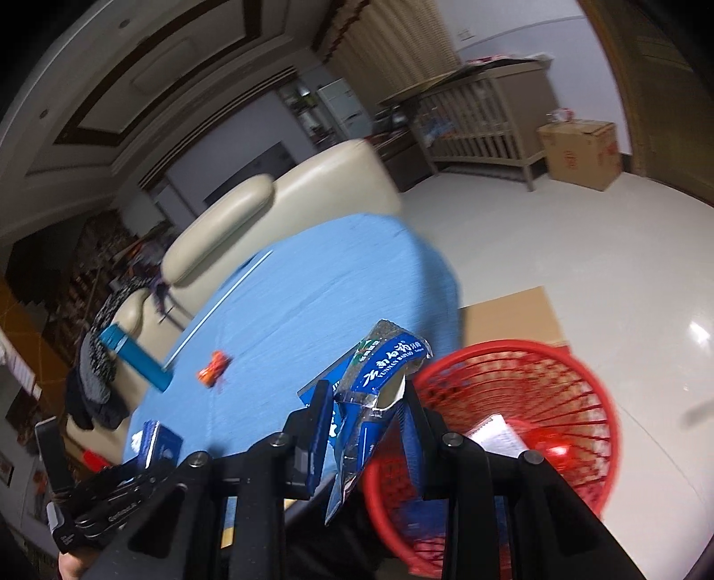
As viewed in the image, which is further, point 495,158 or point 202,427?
point 495,158

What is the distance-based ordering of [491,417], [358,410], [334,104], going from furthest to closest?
1. [334,104]
2. [491,417]
3. [358,410]

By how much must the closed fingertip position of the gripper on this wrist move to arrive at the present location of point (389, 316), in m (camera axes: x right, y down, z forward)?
(0.031, -0.034, 0.186)

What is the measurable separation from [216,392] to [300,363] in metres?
0.194

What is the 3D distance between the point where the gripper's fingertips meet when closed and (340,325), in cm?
22.6

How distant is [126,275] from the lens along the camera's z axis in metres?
2.451

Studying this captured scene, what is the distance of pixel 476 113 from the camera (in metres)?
1.348

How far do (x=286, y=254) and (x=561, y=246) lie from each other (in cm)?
119.1

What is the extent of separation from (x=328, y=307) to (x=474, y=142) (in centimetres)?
194.7

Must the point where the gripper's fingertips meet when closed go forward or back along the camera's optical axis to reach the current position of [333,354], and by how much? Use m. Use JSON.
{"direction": "forward", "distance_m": 0.193}

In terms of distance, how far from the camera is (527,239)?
1167mm

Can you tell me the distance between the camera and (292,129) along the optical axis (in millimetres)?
3756

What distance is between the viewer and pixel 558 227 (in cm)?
109.3

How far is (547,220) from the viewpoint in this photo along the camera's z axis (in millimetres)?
1167

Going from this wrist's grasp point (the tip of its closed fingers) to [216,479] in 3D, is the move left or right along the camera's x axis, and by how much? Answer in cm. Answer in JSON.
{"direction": "left", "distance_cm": 4.4}

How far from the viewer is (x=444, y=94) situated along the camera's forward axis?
1422 mm

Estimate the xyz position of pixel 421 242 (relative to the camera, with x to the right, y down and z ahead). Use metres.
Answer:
(0.099, -0.118, 0.432)

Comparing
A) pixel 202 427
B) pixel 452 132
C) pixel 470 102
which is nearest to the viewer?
pixel 202 427

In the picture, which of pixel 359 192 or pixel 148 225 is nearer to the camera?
pixel 359 192

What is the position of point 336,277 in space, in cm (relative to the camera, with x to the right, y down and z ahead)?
(-4.1, -6.2, 45.6)

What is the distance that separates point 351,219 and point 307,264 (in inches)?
6.91

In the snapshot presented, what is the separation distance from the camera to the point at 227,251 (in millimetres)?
859

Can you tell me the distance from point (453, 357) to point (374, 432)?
201 millimetres

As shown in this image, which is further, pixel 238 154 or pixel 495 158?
pixel 238 154

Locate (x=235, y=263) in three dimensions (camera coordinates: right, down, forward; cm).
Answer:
(-44.0, -18.2, 88.3)

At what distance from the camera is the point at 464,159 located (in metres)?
1.837

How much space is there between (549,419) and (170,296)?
1143 millimetres
